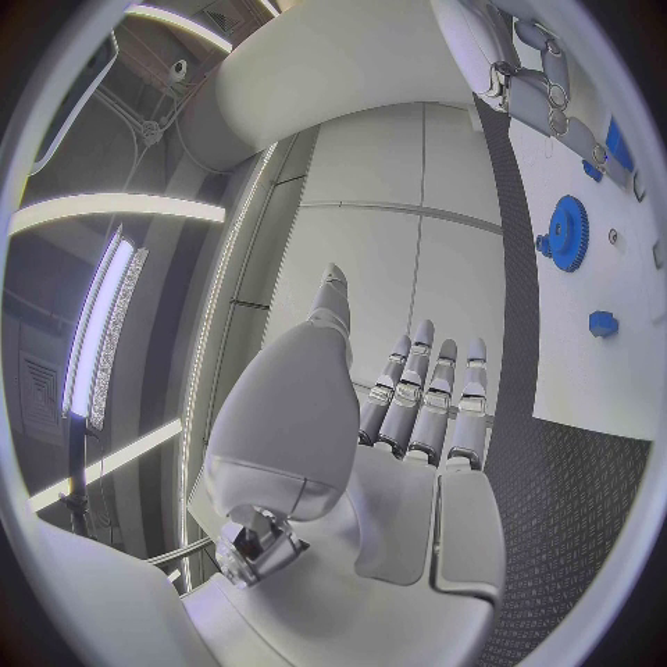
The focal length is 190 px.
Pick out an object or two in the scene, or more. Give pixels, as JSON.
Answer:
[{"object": "blue gear", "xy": [566, 231]}, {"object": "board", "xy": [612, 377]}]

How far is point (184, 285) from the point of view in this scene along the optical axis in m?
1.567

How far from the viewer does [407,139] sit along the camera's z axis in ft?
3.112

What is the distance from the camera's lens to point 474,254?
2.558 feet

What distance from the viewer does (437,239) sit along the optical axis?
86.0 centimetres

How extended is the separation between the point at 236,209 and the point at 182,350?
1.234 meters

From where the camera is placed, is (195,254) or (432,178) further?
(195,254)

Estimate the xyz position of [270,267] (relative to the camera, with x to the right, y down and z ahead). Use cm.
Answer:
(-64.1, -51.1, 172.6)

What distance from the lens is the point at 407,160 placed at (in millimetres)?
944

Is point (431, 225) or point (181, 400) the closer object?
point (431, 225)

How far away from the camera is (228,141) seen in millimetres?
1240

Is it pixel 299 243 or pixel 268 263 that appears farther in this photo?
pixel 268 263

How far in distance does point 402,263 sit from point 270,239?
4.730 ft

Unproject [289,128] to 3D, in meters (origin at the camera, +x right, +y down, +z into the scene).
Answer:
(-0.372, -1.289, 1.138)

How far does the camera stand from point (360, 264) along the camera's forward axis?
1.009 m

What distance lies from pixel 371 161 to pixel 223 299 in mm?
1668

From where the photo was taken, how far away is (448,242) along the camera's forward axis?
83.6 cm

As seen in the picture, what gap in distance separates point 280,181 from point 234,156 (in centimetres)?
61.6
